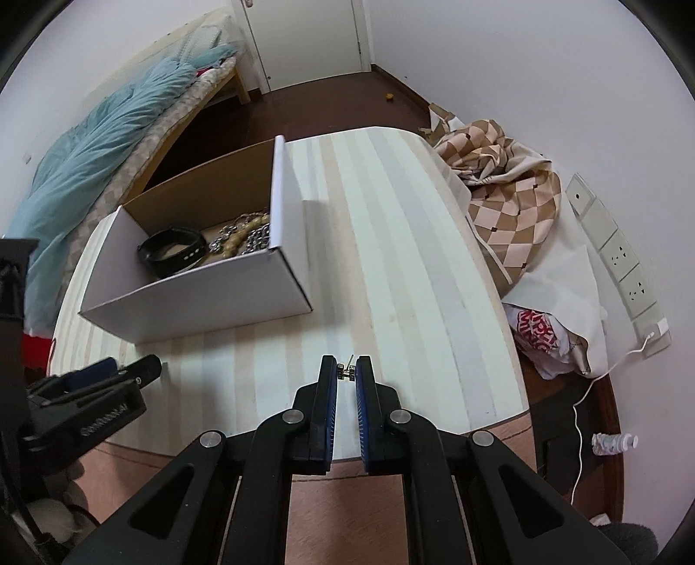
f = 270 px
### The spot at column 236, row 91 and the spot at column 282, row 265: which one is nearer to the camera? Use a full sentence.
Between the spot at column 236, row 91 and the spot at column 282, row 265, the one closer to the camera is the spot at column 282, row 265.

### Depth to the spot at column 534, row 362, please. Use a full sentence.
Relative to the camera, the spot at column 534, row 362 sits at a depth of 486 mm.

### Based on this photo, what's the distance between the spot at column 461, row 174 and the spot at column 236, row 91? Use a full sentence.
Taking depth into account, the spot at column 461, row 174 and the spot at column 236, row 91 are 2083 mm apart.

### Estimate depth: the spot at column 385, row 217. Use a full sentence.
Measured from the camera, the spot at column 385, row 217 is 212 mm away.

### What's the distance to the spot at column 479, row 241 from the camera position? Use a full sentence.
In this image, the depth of the spot at column 479, row 241 is roughly 504 mm.

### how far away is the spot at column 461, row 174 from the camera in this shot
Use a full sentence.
Along the camera's viewing axis, the spot at column 461, row 174 is 544 mm out.

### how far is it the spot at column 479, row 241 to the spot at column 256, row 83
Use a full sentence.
The real-world distance between the spot at column 479, row 241 and the spot at column 256, row 83 is approximately 2208 mm.

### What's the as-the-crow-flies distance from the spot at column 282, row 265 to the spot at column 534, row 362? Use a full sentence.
The segment joining the spot at column 282, row 265 and the spot at column 534, row 362 has a length of 606 mm.

